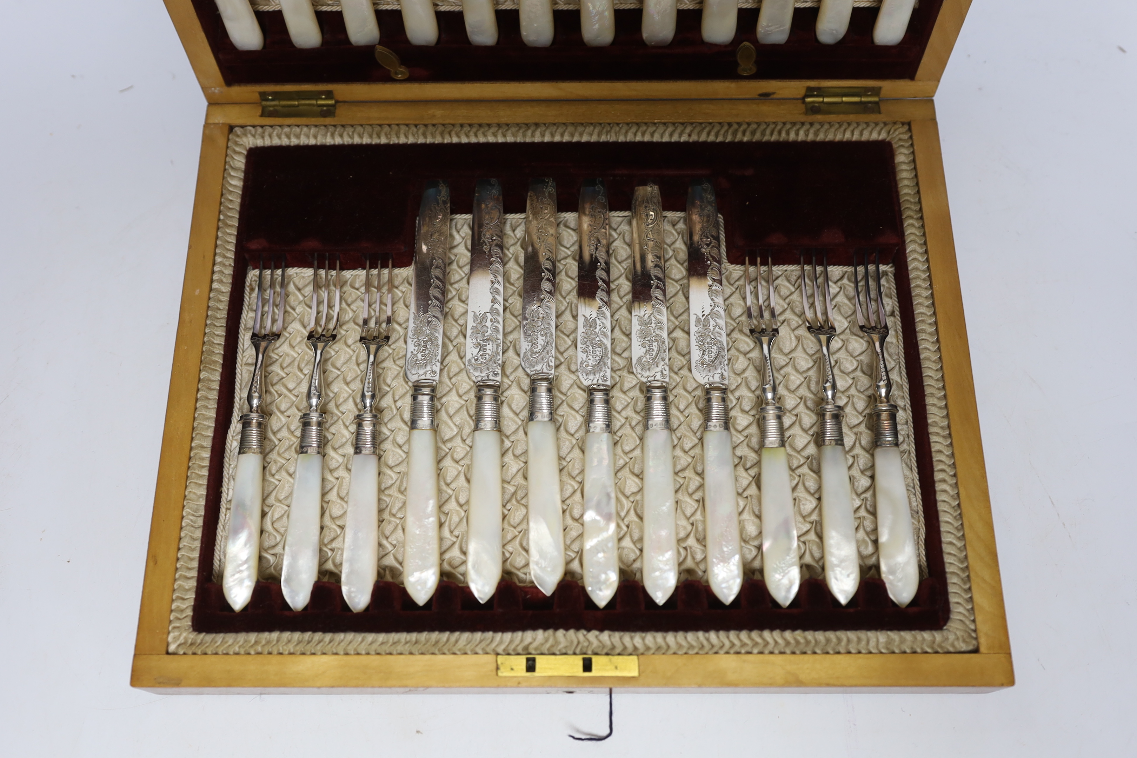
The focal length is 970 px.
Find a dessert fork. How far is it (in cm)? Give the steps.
Position in the image: (887, 446)
Edge pixels: (866, 255), (901, 606)
Size in the image = sqrt((901 - 866)^2 + (606 - 255)^2) = 353 px
Actual size: about 15.9 cm
Depth = focal length * actual size / size in the image = 970 * 15.9 / 353 = 43.7 cm
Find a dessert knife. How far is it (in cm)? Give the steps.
Position in the image: (597, 390)
Edge pixels: (590, 182), (604, 605)
Size in the image = sqrt((604 - 590)^2 + (605 - 182)^2) = 423 px
Actual size: about 19.6 cm
Depth = focal length * actual size / size in the image = 970 * 19.6 / 423 = 44.9 cm
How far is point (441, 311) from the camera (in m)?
0.469
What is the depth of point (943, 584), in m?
0.429
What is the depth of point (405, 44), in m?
0.493
